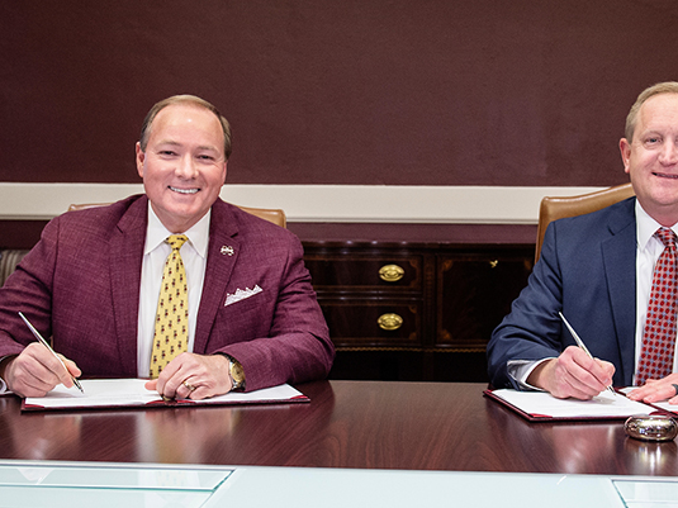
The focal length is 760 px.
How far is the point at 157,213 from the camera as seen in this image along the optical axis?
209 centimetres

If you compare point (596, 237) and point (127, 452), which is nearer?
point (127, 452)

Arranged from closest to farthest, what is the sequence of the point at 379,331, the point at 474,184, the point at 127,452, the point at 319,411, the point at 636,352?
the point at 127,452
the point at 319,411
the point at 636,352
the point at 379,331
the point at 474,184

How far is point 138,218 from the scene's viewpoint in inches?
80.5

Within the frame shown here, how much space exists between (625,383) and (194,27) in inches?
124

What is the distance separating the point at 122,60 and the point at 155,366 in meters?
2.74

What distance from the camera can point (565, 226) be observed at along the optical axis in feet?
6.82

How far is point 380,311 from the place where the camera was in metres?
3.42

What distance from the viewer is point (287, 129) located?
4136 mm

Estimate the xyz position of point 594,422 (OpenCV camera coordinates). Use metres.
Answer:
(0.42, 0.27, 1.19)

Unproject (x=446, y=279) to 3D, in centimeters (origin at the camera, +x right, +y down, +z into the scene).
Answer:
(49, 11, 339)

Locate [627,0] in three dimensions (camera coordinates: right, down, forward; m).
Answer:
(1.52, -1.33, 3.92)

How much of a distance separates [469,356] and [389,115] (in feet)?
4.43

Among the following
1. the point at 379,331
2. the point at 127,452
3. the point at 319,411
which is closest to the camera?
the point at 127,452

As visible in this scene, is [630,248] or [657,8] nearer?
[630,248]

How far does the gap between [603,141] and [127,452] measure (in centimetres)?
346

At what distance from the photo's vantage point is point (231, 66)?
4.17 metres

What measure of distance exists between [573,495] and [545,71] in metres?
3.49

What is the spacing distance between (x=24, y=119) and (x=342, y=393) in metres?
3.43

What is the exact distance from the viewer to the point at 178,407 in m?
1.34

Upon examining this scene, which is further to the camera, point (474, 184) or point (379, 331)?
point (474, 184)

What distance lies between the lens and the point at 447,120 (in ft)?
13.2

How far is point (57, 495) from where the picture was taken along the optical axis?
84 cm
